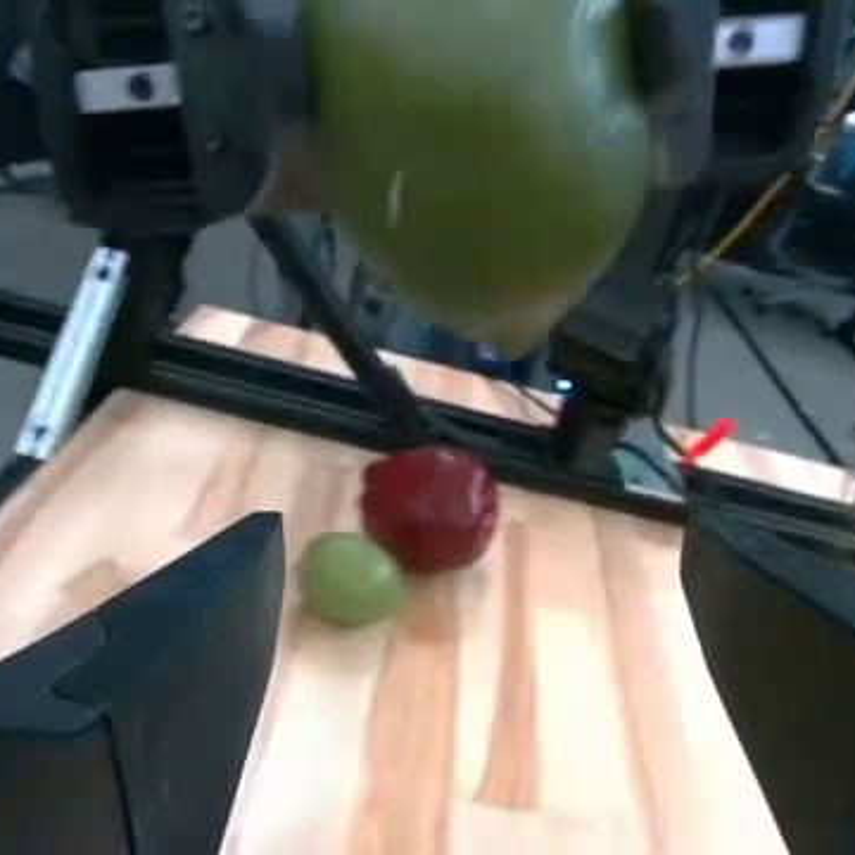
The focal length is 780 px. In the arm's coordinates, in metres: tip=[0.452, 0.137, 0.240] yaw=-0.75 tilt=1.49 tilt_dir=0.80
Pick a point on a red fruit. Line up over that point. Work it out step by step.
Red fruit: at (433, 504)
Going straight down, the gripper lands: below the image
Gap right in the image: about 0.033 m
Gap up in the image: about 0.296 m
Image right, in the arm's axes = (cos(yaw), sin(yaw)) = (cos(-0.75), sin(-0.75)) = (0.732, -0.682)
Image up, in the arm's axes = (-sin(yaw), cos(yaw)) = (0.682, 0.732)
Move = gap right * image right + gap up * image up = 0.033 * (0.732, -0.682) + 0.296 * (0.682, 0.732) = (0.226, 0.194) m
Goal = tip + move = (0.452, 0.137) + (0.226, 0.194) = (0.678, 0.331) m
Length of the move = sqrt(0.226^2 + 0.194^2) = 0.298 m
Lined up to begin with (within 0.02 m)? 0.298 >= 0.02, so no
